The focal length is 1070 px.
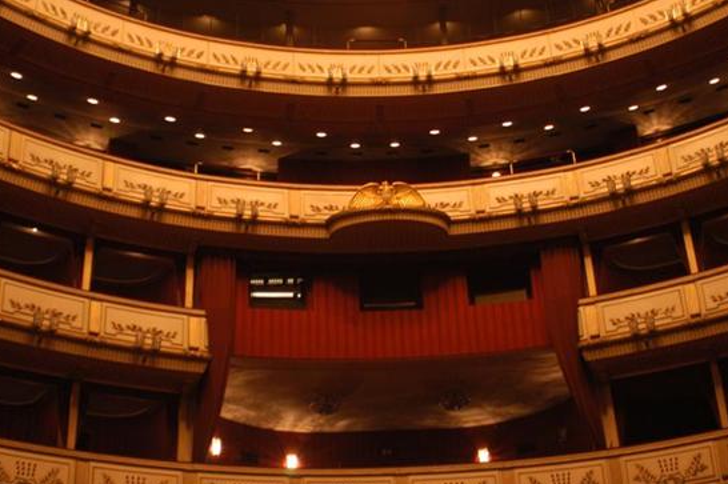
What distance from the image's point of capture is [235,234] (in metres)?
22.5

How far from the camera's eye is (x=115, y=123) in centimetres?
2419

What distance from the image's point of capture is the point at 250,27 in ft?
92.5

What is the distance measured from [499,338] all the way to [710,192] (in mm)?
5172

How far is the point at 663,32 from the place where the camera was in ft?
74.6

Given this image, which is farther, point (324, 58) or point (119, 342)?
point (324, 58)

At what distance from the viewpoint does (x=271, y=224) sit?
22.7 m

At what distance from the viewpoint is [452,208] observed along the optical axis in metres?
23.4

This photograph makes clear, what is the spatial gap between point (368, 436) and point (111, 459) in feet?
24.4

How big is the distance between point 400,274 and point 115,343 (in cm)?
674

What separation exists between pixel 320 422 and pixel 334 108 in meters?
7.06

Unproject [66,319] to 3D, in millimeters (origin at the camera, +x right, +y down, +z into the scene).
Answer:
(-5494, 1426, 19855)

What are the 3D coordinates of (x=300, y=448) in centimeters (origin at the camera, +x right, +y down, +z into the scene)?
(-143, 466, 2424)

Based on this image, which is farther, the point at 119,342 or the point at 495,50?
the point at 495,50

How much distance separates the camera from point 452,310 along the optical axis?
22.9 m

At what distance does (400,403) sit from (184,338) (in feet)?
17.3

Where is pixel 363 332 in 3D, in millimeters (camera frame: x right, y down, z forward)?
(-14, 1912, 22645)

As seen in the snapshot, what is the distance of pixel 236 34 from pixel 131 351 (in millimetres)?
10840

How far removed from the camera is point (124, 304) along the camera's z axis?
819 inches

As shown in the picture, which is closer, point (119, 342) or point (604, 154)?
point (119, 342)

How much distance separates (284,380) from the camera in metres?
22.6
